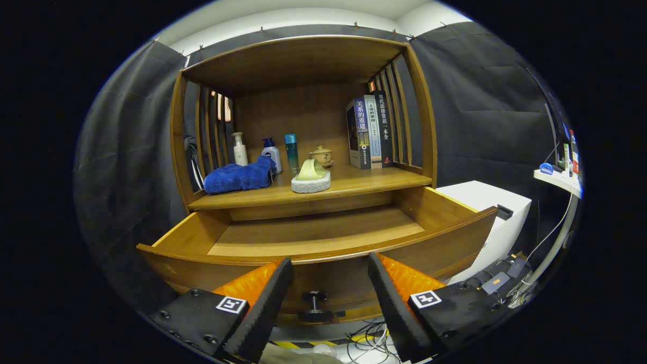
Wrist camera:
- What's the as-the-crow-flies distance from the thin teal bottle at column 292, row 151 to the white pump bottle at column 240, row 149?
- Best guess: 7.2 inches.
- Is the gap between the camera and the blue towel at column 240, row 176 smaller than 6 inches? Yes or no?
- No
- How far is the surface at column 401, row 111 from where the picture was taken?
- I'd say 15.2 inches.
